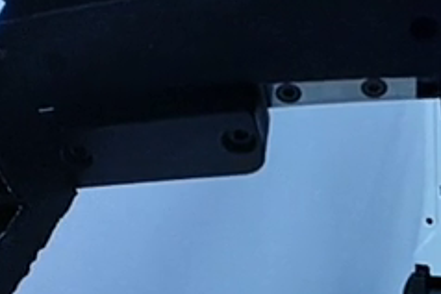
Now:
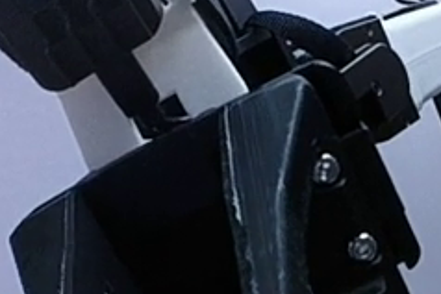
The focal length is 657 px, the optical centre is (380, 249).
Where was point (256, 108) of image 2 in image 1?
moved
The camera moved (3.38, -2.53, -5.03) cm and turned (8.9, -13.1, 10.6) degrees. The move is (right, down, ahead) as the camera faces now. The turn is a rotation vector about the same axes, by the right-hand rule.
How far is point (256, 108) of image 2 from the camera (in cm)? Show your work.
Match in image 1: it moved, so can't triangulate
Depth by eye: about 14.5 cm
